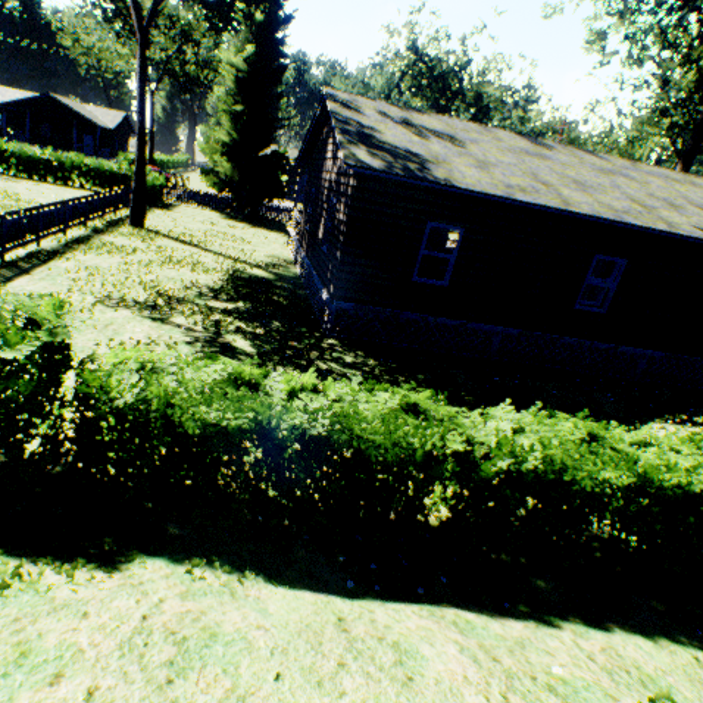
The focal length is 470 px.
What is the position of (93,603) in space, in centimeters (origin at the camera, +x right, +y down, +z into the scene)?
(-202, 197, 352)

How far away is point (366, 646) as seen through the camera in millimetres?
3582

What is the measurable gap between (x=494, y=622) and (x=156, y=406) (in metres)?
4.13

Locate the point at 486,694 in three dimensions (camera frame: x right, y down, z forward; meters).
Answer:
(0.93, 2.40, 3.40)

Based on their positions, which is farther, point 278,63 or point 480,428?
point 278,63

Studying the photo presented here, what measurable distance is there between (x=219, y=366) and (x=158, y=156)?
65.4 metres

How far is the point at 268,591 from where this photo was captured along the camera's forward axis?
4520 mm

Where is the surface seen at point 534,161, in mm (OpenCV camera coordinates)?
(5423, -5730, 14655)

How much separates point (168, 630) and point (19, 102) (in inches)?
2565

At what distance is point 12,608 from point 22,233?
14.5m

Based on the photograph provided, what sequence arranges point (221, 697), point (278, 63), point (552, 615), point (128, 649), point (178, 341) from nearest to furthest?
point (221, 697), point (128, 649), point (552, 615), point (178, 341), point (278, 63)

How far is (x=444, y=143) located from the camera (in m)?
13.6

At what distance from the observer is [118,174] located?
32132mm

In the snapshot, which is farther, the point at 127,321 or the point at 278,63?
the point at 278,63

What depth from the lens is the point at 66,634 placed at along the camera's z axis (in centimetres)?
308

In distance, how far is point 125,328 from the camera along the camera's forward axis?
10486mm

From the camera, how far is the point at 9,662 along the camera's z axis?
2777 millimetres

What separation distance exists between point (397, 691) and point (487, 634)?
68.5 inches

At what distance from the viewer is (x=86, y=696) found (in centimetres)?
265

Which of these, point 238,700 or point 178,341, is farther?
point 178,341

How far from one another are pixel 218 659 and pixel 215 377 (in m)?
2.87

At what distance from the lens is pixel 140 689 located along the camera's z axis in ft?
9.04

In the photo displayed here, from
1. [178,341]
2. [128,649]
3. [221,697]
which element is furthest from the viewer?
[178,341]
